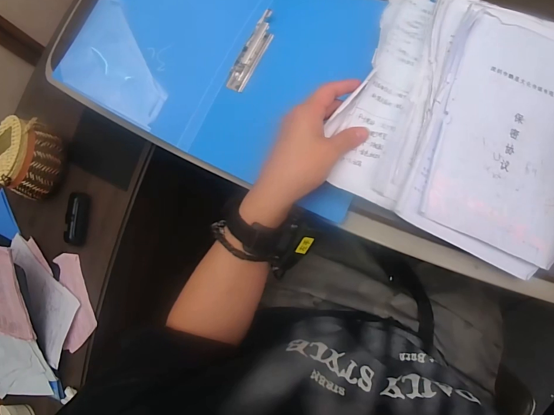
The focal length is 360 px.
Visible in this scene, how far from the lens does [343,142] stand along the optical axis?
376 millimetres

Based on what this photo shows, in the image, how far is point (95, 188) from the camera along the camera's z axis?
700 millimetres

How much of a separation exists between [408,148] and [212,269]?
0.833ft

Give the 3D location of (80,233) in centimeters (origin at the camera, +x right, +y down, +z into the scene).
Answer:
(-42.7, 6.9, 70.8)

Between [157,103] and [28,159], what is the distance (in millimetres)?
397

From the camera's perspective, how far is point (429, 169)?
0.373 metres

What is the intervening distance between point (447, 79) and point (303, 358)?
35.6 centimetres

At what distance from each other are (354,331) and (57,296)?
64.9 centimetres

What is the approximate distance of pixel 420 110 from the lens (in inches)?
15.46

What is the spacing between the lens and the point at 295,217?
1.276 ft

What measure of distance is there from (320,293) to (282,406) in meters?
0.275

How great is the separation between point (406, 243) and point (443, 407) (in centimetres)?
19.3

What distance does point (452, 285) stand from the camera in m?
0.510

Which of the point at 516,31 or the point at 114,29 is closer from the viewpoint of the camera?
the point at 516,31

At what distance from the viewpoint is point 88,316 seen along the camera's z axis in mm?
675

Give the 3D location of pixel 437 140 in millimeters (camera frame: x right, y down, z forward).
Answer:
(179, -72, 375)

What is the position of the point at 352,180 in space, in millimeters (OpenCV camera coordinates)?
(81, -29, 385)

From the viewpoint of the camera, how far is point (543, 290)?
0.339 meters

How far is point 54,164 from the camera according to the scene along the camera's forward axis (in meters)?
0.691
